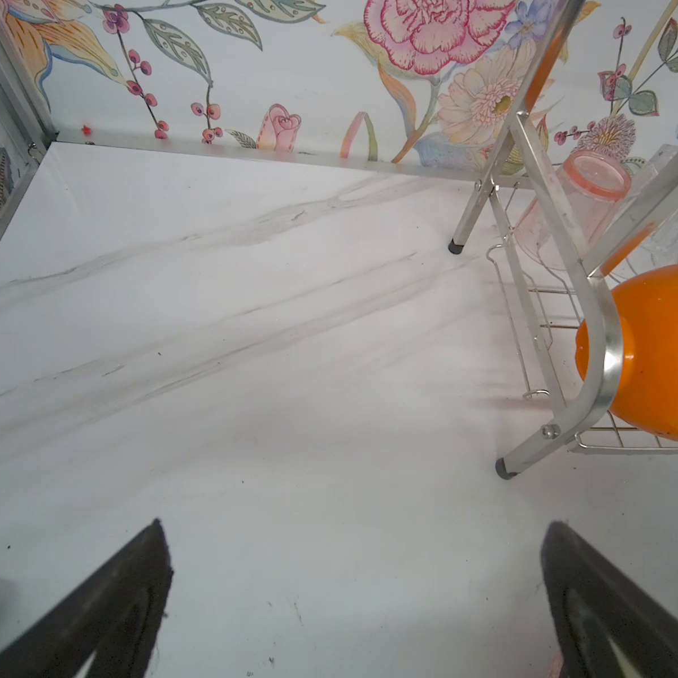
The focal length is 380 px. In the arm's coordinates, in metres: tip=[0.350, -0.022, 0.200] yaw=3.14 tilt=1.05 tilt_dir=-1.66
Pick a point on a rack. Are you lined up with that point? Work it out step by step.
Rack: at (600, 328)
Where the gripper would land, going straight down: (309, 579)
Gap right in the image ≈ 0.144 m
Gap up in the image ≈ 0.103 m
Image right, in the arm's axes = (cos(yaw), sin(yaw)) = (cos(3.14), sin(3.14)) = (-1.000, 0.002)
Image up, in the arm's axes = (-sin(yaw), cos(yaw)) = (-0.002, -1.000)
Move = gap right × image right + gap up × image up = 0.144 × (-1.000, 0.002) + 0.103 × (-0.002, -1.000) = (-0.144, -0.103) m
Goal = tip + move = (0.350, -0.022) + (-0.144, -0.103) = (0.206, -0.125) m
Length of the move = √((-0.144)² + (-0.103)²) = 0.177 m
Lined up (within 0.02 m)? 0.177 ≥ 0.02, so no
